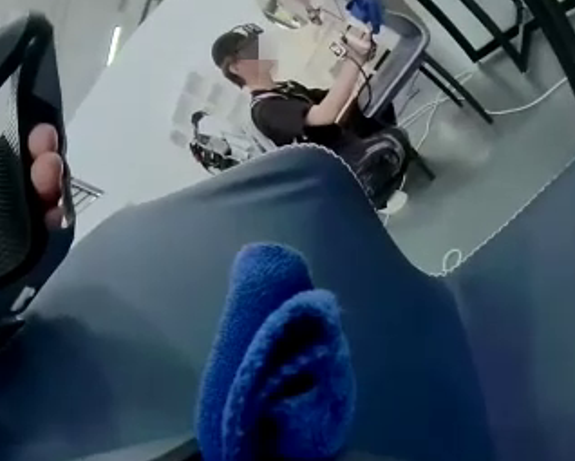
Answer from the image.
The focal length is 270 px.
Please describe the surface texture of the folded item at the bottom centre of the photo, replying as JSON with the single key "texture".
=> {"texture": "fuzzy"}
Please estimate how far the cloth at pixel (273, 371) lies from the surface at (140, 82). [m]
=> ~4.13 m
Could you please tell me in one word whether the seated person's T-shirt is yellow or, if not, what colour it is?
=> Black
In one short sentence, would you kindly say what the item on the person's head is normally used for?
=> A cap is normally worn to shade the face and eyes from light.
